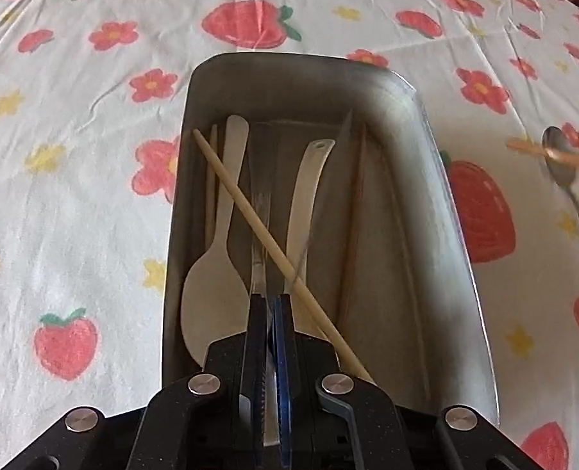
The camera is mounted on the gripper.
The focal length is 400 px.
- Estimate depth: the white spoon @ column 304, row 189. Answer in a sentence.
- The camera is 19.5 centimetres from the white spoon @ column 304, row 189.
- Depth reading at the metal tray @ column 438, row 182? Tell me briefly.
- Close to 17.5 centimetres.
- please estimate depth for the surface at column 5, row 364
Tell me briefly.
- Roughly 15.2 centimetres from the viewpoint.
